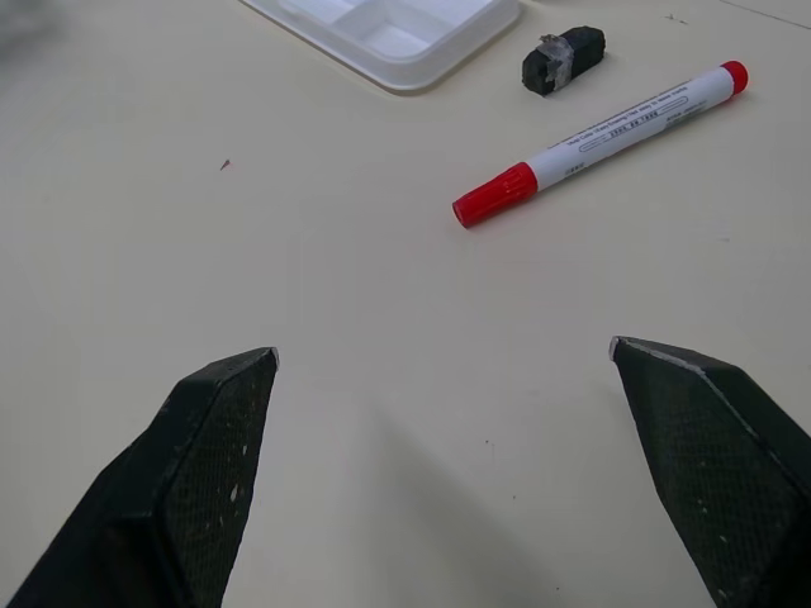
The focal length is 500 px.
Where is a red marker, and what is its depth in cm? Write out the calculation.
Position in the image: (596, 139)
Edge pixels: (592, 125), (608, 157)
Size in pixels = sqrt((608 - 592)^2 + (157 - 125)^2) = 36 px
True size ≈ 1.5 cm
Depth = focal length * true size / size in pixels = 500 * 1.5 / 36 = 20.8 cm
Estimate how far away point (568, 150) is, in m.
0.201
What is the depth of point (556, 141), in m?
0.215
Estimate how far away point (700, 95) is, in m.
0.203
